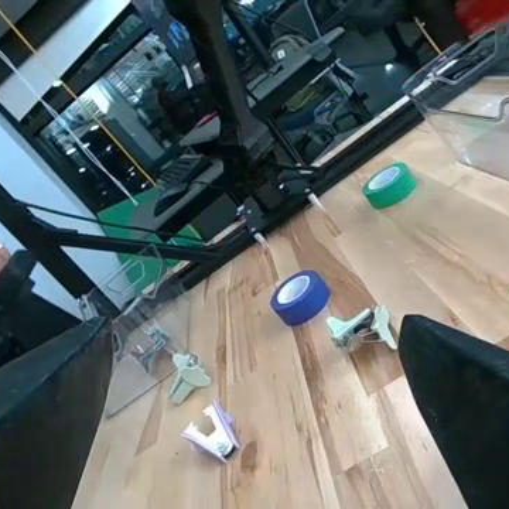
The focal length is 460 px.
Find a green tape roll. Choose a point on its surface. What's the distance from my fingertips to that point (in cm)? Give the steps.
Where the fingertips would meet: at (266, 333), depth ≈ 10.9 cm
Green tape roll: at (389, 185), depth ≈ 55.0 cm
Ahead = object depth − fingertip depth = 55.0 − 10.9 = 44.1 cm
Right of the fingertips ≈ 18.9 cm
Down from the fingertips ≈ -10.0 cm
Straight-line distance = √(ahead² + right² + down²) = √(44.1² + 18.9² + (-10.0)²) = 49.0 cm
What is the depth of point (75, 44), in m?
3.390
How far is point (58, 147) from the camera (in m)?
3.548
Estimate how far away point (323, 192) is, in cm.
74.6
